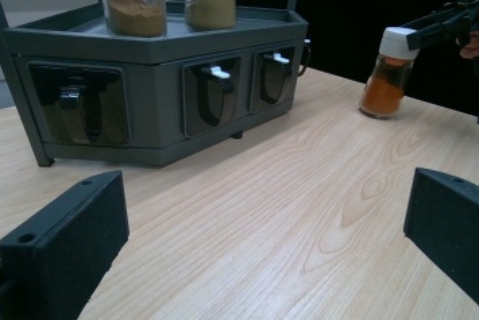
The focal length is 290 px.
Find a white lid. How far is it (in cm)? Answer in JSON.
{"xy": [394, 50], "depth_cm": 44.2}
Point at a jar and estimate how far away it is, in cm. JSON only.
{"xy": [136, 16], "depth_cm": 27.2}
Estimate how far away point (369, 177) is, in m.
0.347
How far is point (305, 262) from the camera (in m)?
0.235
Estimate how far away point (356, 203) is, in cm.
30.4
